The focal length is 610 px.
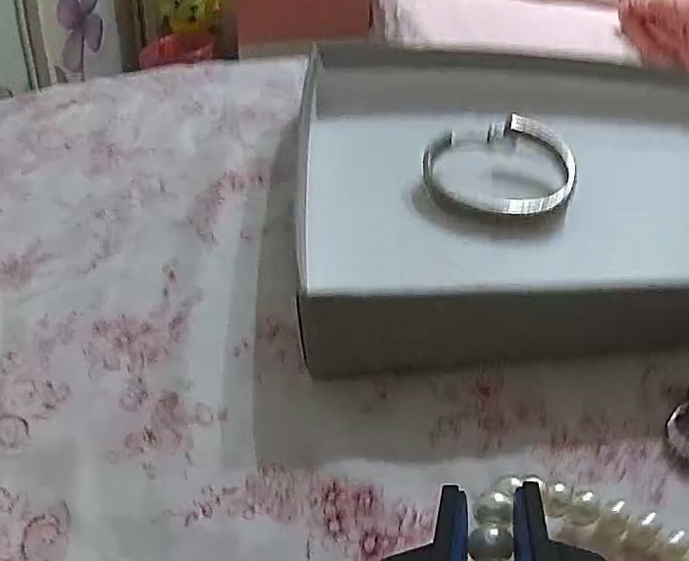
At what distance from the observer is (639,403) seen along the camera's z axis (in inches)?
6.91

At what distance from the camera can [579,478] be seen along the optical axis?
156mm

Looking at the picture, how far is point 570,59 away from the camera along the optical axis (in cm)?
33.1

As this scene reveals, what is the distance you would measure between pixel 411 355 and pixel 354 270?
2.15 inches

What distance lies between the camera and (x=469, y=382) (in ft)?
0.612

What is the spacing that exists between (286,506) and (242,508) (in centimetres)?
1.2

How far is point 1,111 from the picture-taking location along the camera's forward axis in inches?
15.54

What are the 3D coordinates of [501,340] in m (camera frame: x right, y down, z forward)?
(0.048, 0.018, 0.181)

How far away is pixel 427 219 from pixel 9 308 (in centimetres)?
18.1

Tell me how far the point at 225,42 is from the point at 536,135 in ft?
6.351

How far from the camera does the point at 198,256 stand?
0.241m

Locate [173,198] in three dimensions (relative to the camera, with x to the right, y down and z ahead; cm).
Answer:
(-8.1, -3.9, 27.6)

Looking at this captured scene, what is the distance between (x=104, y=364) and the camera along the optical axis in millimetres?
199

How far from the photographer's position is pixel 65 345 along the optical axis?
8.15 inches

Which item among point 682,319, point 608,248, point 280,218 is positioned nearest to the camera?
point 682,319

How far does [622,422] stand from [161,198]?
219 mm

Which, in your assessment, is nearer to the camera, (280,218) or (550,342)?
(550,342)

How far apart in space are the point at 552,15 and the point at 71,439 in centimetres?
169.8

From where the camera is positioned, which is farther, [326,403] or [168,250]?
[168,250]

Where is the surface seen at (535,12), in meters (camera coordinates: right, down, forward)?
(0.493, -0.769, 1.531)

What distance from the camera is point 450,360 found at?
0.611ft

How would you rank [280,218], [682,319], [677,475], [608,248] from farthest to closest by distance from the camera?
1. [280,218]
2. [608,248]
3. [682,319]
4. [677,475]

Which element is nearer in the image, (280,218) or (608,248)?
(608,248)
